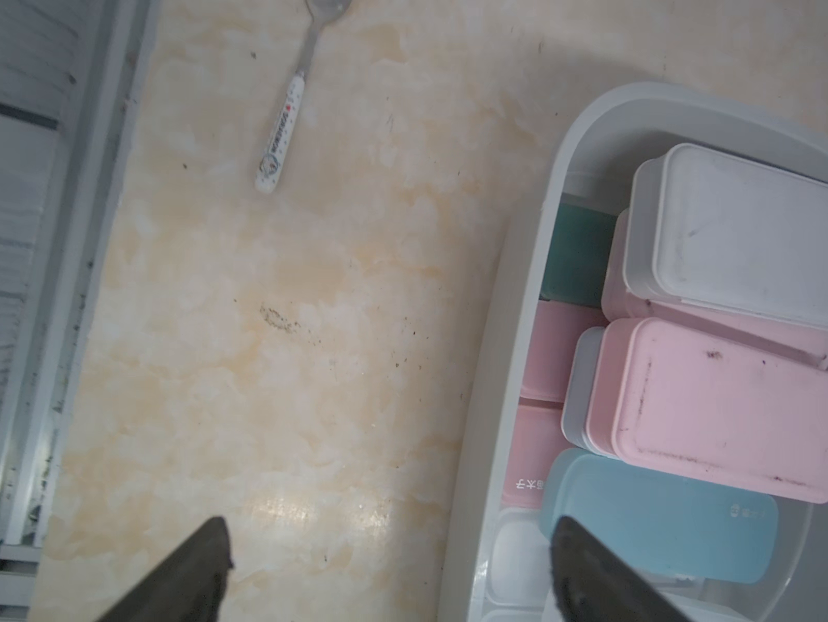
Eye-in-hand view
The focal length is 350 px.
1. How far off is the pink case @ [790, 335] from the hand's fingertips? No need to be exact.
33 centimetres.
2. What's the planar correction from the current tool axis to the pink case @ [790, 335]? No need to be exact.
Right 29 centimetres and down 3 centimetres.
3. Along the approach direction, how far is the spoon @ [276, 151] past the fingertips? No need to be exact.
21 centimetres.
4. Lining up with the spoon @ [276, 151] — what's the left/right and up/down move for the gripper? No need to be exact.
Left 7 centimetres and up 8 centimetres.
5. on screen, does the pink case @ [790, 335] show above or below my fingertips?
Above.
